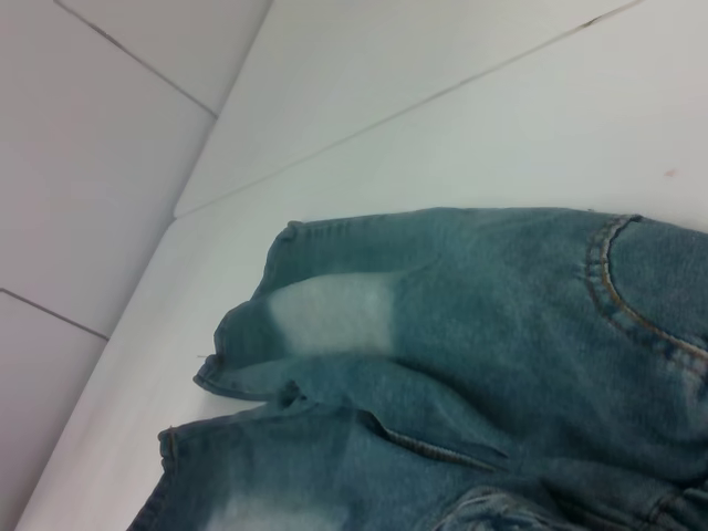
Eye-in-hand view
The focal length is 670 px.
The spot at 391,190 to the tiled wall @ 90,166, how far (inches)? The distance is about 21.6 in.
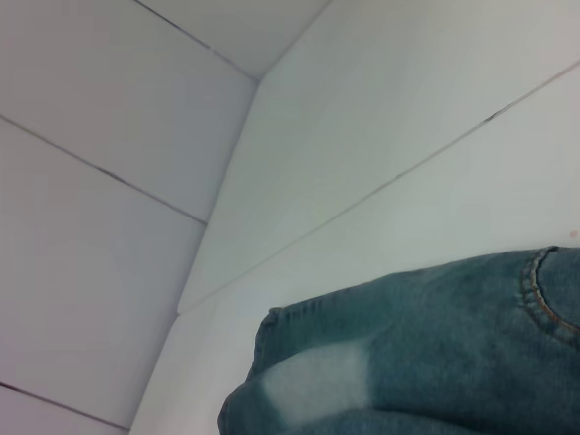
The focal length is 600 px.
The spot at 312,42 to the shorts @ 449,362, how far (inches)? The distance is about 33.4 in.
